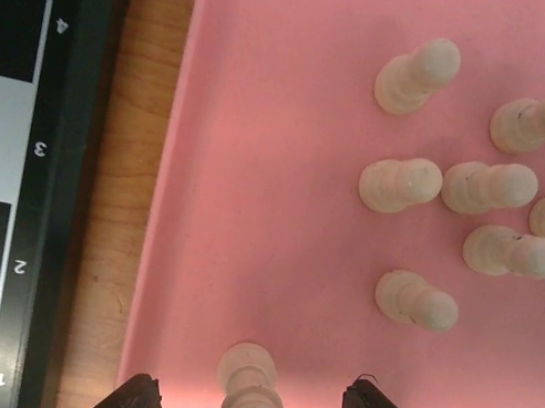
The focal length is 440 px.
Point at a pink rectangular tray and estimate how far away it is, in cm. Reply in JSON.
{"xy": [266, 253], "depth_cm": 13.3}
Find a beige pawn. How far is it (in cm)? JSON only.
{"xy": [411, 76], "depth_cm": 11.2}
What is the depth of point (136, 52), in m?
0.127
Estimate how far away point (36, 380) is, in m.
0.119
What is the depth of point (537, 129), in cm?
11.8
